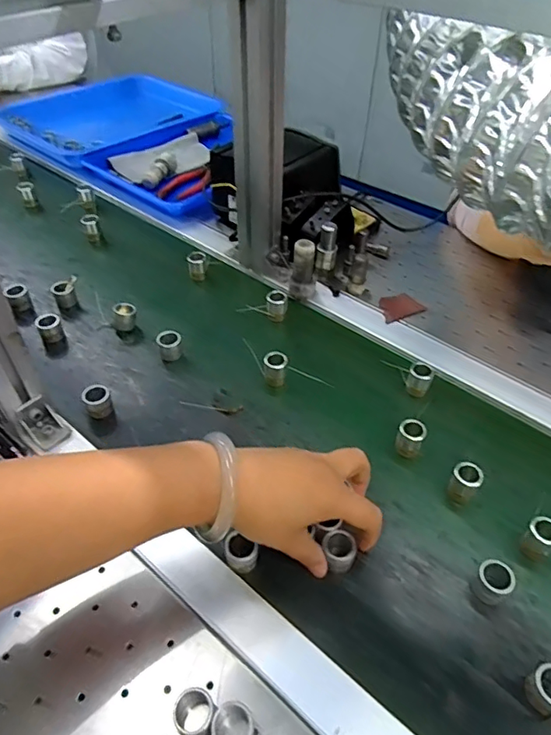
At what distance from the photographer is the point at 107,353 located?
0.58 meters

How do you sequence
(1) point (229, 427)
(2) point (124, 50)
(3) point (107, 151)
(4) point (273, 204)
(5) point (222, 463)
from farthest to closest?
(2) point (124, 50), (3) point (107, 151), (4) point (273, 204), (1) point (229, 427), (5) point (222, 463)

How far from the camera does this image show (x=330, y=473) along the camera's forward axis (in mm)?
364

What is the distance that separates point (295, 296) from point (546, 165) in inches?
17.10

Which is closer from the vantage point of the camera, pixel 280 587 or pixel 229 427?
pixel 280 587

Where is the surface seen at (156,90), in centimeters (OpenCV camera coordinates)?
(-26.4, -61.2, 113.7)

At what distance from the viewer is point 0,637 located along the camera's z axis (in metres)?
0.36

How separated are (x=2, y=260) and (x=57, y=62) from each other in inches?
26.35

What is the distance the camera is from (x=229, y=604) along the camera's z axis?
16.61 inches

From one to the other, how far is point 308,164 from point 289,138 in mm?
55

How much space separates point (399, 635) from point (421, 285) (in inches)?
17.03

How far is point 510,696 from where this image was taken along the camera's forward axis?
34.5 cm

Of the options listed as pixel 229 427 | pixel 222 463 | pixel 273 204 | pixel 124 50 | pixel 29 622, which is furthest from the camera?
pixel 124 50

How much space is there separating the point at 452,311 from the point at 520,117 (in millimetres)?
430

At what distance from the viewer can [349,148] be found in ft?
7.81

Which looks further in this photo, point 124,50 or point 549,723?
point 124,50

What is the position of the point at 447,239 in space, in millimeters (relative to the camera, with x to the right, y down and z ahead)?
(253, -188, 754)

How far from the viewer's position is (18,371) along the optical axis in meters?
0.45

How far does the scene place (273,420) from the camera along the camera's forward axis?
1.693 feet

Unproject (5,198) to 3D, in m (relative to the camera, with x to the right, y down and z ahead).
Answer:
(-0.417, -0.261, 0.795)

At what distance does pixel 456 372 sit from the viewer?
559mm

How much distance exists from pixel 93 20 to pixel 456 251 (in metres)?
0.54

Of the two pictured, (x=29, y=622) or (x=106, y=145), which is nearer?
(x=29, y=622)
